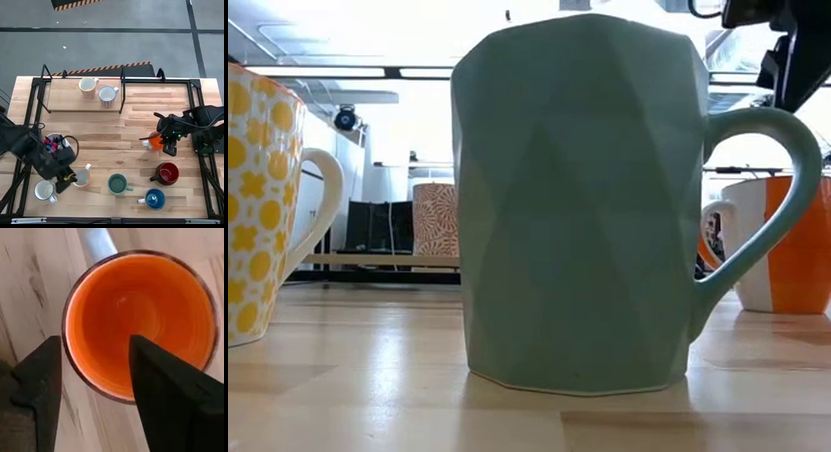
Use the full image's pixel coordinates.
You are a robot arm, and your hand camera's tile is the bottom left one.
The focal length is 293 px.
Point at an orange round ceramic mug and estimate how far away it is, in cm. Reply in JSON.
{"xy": [142, 323], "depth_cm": 26.1}
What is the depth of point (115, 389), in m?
0.170
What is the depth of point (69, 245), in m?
0.278
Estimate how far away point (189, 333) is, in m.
0.183
